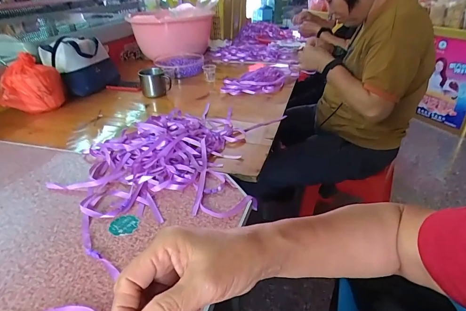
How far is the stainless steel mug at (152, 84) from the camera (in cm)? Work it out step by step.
Edge pixels: (139, 82), (171, 82)
Actual span ~ 11.1 cm
Span in pixels = 171 - 139 = 32 px
Focal length ~ 300 px
Distance = focal length * actual span / span in pixels = 300 * 11.1 / 32 = 104.1 cm
